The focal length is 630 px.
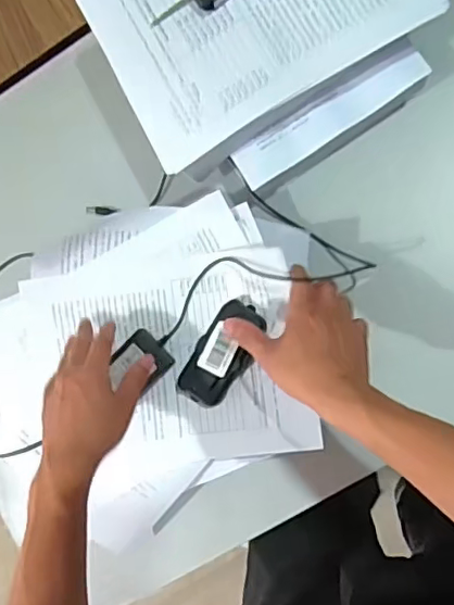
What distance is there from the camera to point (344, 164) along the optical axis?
68.6cm

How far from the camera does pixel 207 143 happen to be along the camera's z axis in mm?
606

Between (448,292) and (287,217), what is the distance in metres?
0.188

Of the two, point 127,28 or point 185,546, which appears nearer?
point 127,28

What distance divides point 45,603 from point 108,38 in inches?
19.81

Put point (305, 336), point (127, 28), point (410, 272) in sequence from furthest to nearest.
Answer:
point (410, 272) > point (127, 28) > point (305, 336)

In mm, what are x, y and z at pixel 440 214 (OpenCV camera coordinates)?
(227, -94, 673)

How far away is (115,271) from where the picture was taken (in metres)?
0.656

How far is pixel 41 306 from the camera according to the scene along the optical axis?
25.96 inches

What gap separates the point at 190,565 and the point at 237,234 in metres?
0.378

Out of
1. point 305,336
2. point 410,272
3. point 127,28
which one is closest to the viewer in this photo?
point 305,336

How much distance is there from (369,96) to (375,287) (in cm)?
19.5

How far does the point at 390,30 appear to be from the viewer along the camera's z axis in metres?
0.576

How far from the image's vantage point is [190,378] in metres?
0.625

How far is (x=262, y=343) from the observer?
554 millimetres

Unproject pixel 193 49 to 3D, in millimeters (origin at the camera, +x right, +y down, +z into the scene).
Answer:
(-31, -239, 600)

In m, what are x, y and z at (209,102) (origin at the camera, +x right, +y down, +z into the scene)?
(-0.017, -0.189, 0.600)

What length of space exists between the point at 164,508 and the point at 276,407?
0.174m

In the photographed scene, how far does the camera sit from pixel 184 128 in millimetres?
608

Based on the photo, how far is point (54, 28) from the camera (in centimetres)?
74.4

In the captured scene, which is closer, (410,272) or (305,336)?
(305,336)

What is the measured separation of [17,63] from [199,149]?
29.3 centimetres

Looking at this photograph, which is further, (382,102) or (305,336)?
(382,102)
